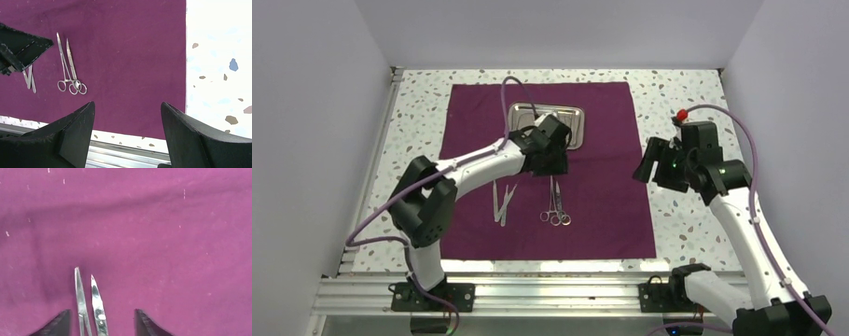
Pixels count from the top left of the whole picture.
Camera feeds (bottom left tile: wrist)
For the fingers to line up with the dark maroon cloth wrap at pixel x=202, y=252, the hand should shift 97mm right.
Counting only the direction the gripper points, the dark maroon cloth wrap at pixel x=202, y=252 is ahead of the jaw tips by 86mm.
